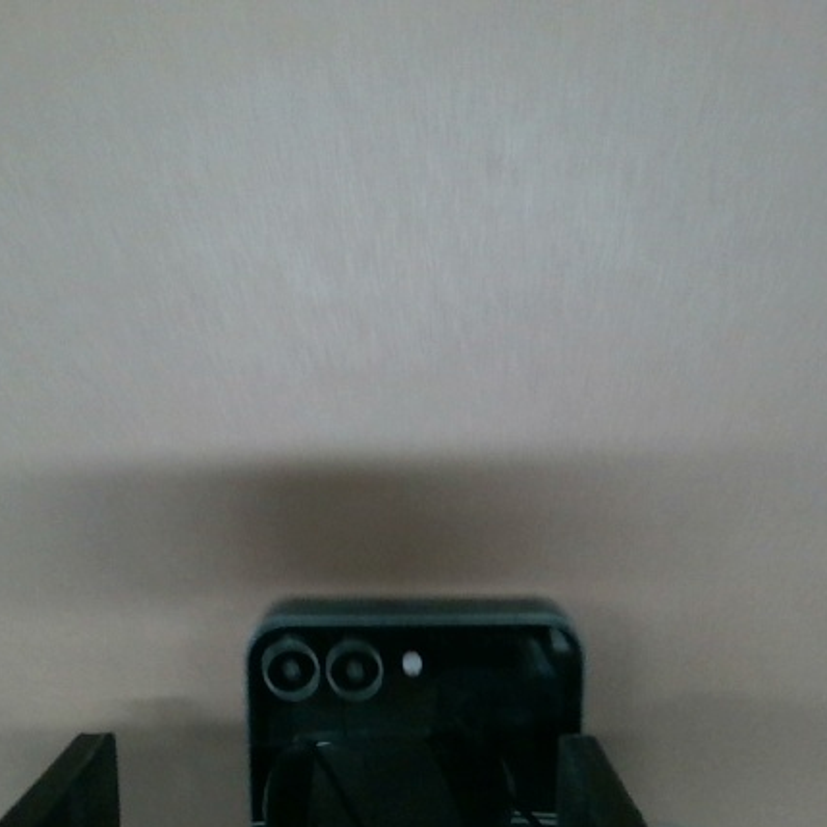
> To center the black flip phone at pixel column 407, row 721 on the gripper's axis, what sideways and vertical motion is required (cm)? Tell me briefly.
1.5cm to the right and 1.0cm up, then it's aligned.
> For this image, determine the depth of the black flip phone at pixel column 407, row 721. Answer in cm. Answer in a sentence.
Its depth is about 15.8cm.
